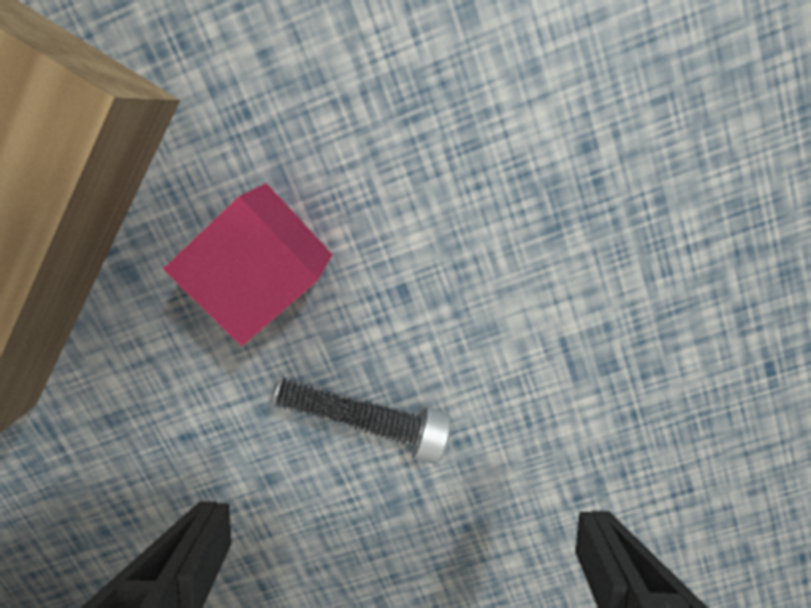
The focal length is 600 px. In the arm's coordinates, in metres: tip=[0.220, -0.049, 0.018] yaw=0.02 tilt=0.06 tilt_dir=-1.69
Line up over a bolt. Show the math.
Bolt: pixel (374, 418)
Spot straight below the gripper: (406, 433)
Offset right in the picture ≈ -0.008 m
Offset up in the picture ≈ 0.003 m
Picture right, in the arm's axes = (cos(yaw), sin(yaw)) = (cos(0.02), sin(0.02)) = (1.000, 0.020)
Picture up, in the arm's axes = (-sin(yaw), cos(yaw)) = (-0.020, 1.000)
Move = offset right × picture right + offset up × picture up = -0.008 × (1.000, 0.020) + 0.003 × (-0.020, 1.000) = (-0.008, 0.003) m
Goal = tip + move = (0.220, -0.049) + (-0.008, 0.003) = (0.212, -0.046) m
Distance to move = √((-0.008)² + 0.003²) = 0.009 m
Lined up before moving (within 0.02 m)? 0.009 < 0.02, so yes
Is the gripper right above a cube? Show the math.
Cube: pixel (251, 263)
Spot straight below the gripper: (406, 433)
Offset right in the picture ≈ -0.030 m
Offset up in the picture ≈ 0.043 m
Picture right, in the arm's axes = (cos(yaw), sin(yaw)) = (cos(0.02), sin(0.02)) = (1.000, 0.020)
Picture up, in the arm's axes = (-sin(yaw), cos(yaw)) = (-0.020, 1.000)
Move = offset right × picture right + offset up × picture up = -0.030 × (1.000, 0.020) + 0.043 × (-0.020, 1.000) = (-0.031, 0.042) m
Goal = tip + move = (0.220, -0.049) + (-0.031, 0.042) = (0.189, -0.007) m
Distance to move = √((-0.031)² + 0.042²) = 0.052 m
Lined up (within 0.02 m)? 0.052 ≥ 0.02, so no
